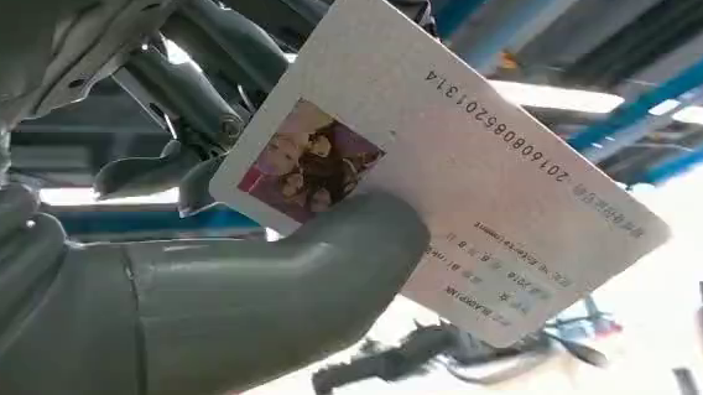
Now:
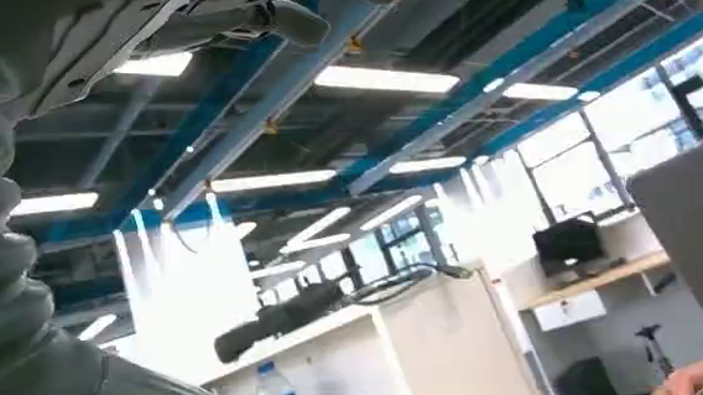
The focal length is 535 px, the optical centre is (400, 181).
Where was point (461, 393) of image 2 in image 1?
out of view
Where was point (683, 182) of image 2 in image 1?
out of view
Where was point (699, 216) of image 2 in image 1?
out of view
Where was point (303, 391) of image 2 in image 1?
out of view
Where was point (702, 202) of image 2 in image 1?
out of view
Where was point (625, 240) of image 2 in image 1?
out of view
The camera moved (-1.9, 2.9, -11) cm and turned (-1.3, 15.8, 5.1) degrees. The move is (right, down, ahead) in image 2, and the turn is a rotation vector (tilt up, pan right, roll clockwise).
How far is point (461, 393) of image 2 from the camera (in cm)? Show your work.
Same point in image 1: out of view, so can't triangulate
Depth ≈ 59.1 cm
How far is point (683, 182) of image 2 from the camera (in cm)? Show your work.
Same point in image 1: out of view, so can't triangulate
Depth ≈ 31.0 cm
